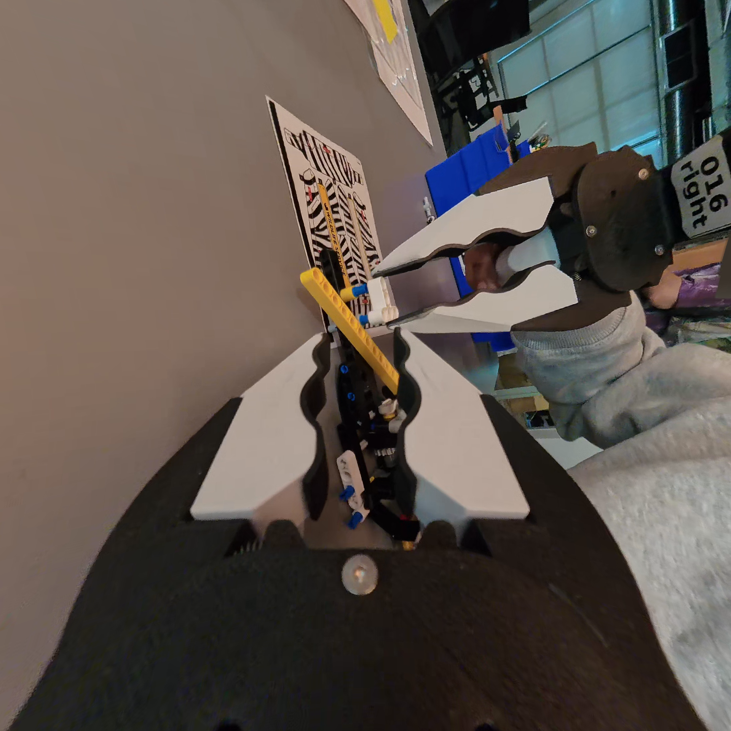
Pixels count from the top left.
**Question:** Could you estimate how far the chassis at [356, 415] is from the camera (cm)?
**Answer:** 17.5cm

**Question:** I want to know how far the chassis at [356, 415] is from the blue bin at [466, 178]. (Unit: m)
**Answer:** 0.386m

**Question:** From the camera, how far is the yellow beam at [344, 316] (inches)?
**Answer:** 6.1in

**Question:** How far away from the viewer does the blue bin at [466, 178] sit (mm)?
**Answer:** 406mm

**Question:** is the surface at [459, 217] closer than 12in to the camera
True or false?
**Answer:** true

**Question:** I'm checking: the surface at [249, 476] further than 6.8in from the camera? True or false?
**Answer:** false

